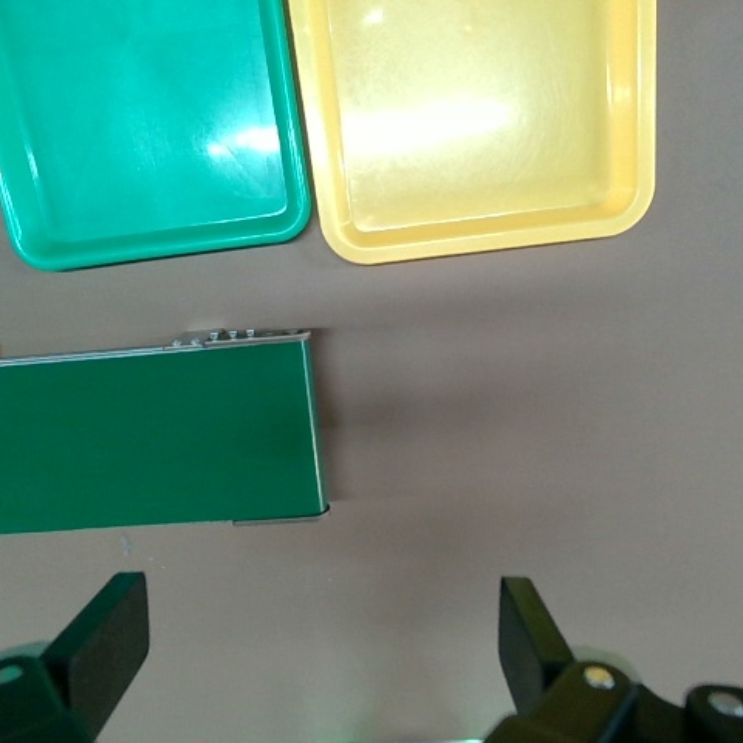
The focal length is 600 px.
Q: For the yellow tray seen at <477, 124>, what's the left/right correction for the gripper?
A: 10.1 cm right
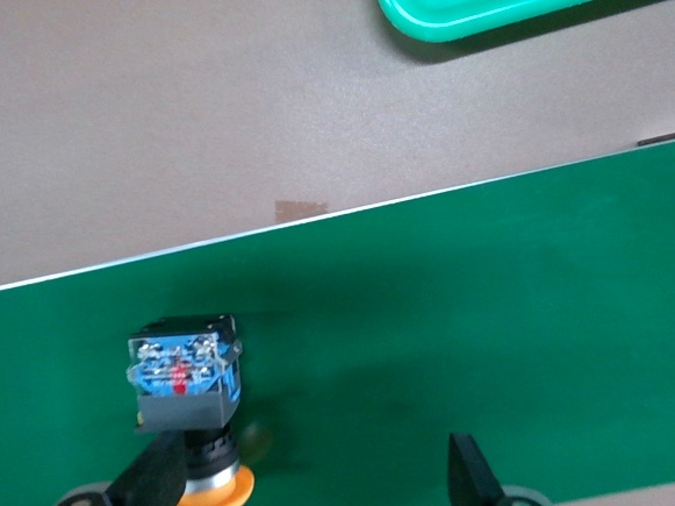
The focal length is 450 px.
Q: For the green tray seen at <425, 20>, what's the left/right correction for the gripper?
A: 4.7 cm right
